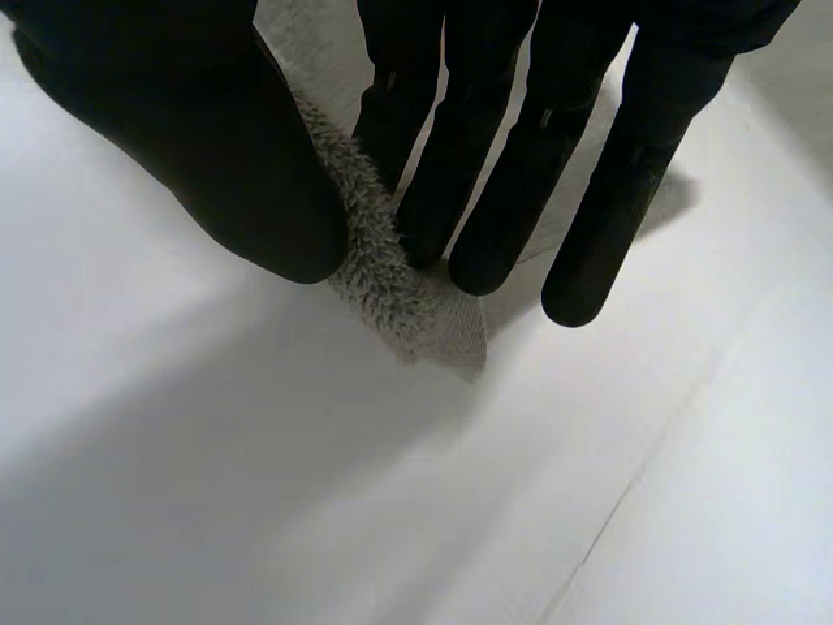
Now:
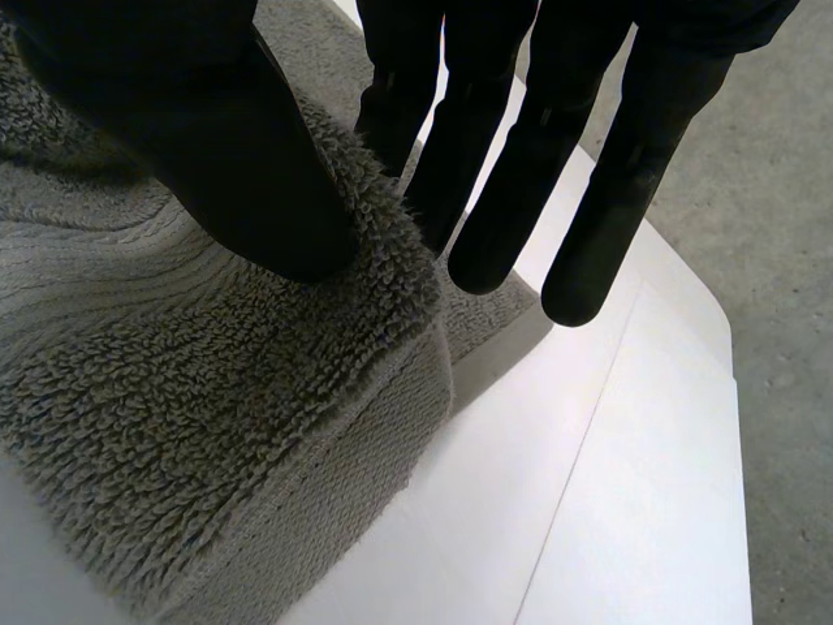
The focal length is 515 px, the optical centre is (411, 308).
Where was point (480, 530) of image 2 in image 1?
[596, 438]
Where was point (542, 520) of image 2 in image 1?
[651, 441]
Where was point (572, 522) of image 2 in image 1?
[678, 448]
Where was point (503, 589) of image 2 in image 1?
[609, 485]
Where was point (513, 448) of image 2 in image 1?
[633, 379]
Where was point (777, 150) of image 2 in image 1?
out of view
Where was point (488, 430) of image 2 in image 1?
[612, 361]
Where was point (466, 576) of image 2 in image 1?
[580, 468]
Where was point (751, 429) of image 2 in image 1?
out of view
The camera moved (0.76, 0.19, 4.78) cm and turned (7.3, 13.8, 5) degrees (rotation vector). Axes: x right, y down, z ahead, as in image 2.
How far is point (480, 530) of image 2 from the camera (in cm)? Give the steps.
Match in image 1: (596, 438)
Lens distortion: small
Without the rotation = (596, 438) rotated by (-7.3, -13.8, -5) degrees = (482, 490)
Disparity in y = 490 - 530 = -40 px
Pixels from centre = 490 - 308 = 182 px
Depth = (focal length * move down - pixels from centre * move ahead) / disparity = (515 * 0.19 - 182 * 4.78) / (-40) = (97.85 - 869.96) / (-40) = -772.11 / (-40) = 19.3 cm
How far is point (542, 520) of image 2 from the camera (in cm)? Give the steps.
Match in image 1: (651, 441)
Lens distortion: small
Without the rotation = (651, 441) rotated by (-7.3, -13.8, -5) degrees = (532, 484)
Disparity in y = 484 - 520 = -36 px
Pixels from centre = 484 - 308 = 176 px
Depth = (focal length * move down - pixels from centre * move ahead) / disparity = (515 * 0.19 - 176 * 4.78) / (-36) = (97.85 - 841.28) / (-36) = -743.43 / (-36) = 20.7 cm
